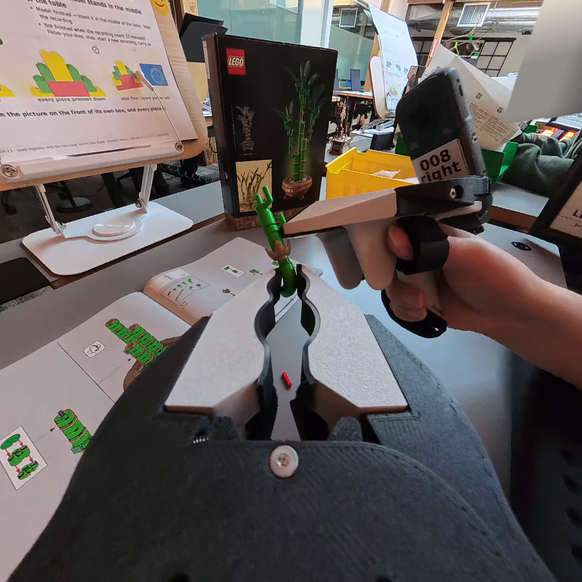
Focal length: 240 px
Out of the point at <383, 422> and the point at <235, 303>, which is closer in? The point at <383, 422>
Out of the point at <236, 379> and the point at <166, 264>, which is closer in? The point at <236, 379>
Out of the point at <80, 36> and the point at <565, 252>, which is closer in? The point at <80, 36>
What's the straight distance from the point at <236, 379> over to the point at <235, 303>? 0.04 metres
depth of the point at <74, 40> 0.27 metres
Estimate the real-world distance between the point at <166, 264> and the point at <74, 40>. 0.27 metres
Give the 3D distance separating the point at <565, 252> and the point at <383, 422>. 0.69 metres
